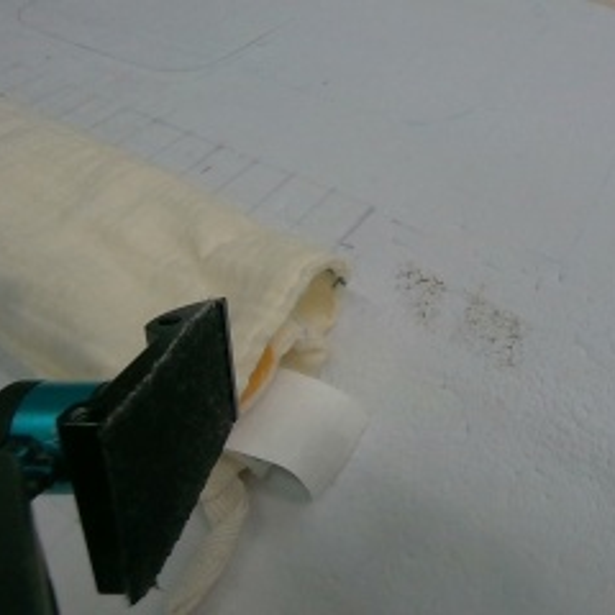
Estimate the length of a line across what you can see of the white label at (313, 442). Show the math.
True size ~ 3.0 cm
Endpoints: (257, 401), (345, 466)
Size in the image = sqrt((345 - 257)**2 + (466 - 401)**2) = 109 px
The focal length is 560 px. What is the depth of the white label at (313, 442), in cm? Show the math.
Distance from the camera = focal length * true size / size in the image = 560 * 3.0 / 109 = 15.4 cm
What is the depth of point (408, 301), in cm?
19.0
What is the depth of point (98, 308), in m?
0.153
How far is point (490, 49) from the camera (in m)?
0.315
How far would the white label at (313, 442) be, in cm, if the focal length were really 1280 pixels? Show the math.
Distance from the camera = focal length * true size / size in the image = 1280 * 3.0 / 109 = 35.2 cm
